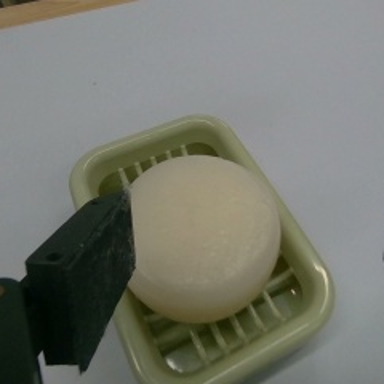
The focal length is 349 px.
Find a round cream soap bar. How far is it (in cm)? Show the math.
Pixel: (203, 236)
Edges: (201, 155), (206, 321)
Size in pixels = √((206 - 201)² + (321 - 155)²) = 166 px
True size ≈ 6.7 cm
Distance from the camera = focal length × true size / size in pixels = 349 × 6.7 / 166 = 14.1 cm
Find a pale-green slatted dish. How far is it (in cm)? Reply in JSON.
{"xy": [295, 256], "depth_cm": 14.9}
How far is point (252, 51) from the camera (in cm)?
26.5
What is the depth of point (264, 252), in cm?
13.1
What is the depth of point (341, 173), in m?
0.208
